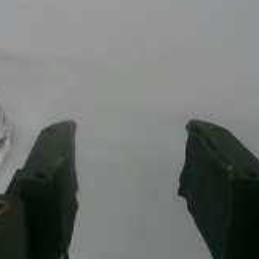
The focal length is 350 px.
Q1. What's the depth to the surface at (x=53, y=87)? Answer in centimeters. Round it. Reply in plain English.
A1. Somewhere near 24 cm.

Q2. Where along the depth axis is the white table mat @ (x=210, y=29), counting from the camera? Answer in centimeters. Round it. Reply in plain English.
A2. Depth: 25 cm.

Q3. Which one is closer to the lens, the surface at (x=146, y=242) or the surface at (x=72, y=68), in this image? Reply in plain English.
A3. It's the surface at (x=146, y=242).

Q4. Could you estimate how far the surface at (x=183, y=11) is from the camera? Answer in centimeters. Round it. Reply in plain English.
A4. The camera is 27 cm from the surface at (x=183, y=11).

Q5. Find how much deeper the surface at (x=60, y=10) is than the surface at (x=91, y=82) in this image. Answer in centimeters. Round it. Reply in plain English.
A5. The surface at (x=60, y=10) sits 6 cm further back.

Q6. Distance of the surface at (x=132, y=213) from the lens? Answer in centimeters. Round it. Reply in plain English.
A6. Its depth is about 17 cm.

